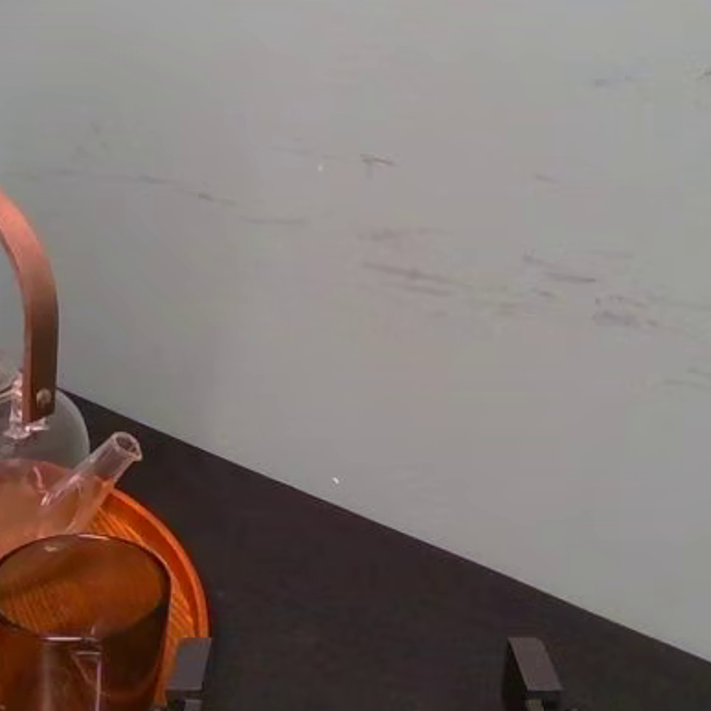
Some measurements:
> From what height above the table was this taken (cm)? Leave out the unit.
22.2
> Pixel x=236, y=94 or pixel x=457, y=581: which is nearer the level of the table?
pixel x=457, y=581
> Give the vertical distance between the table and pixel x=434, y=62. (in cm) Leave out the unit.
27.3
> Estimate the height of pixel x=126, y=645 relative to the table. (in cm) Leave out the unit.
5.9
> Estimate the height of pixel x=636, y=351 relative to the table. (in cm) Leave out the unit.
14.8
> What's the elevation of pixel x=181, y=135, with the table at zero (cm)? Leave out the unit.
21.0
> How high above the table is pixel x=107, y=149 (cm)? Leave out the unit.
19.1
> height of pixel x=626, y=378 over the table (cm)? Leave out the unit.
13.2
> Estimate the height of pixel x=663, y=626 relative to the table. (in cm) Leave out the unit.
0.0
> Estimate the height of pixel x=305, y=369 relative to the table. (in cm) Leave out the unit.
7.9
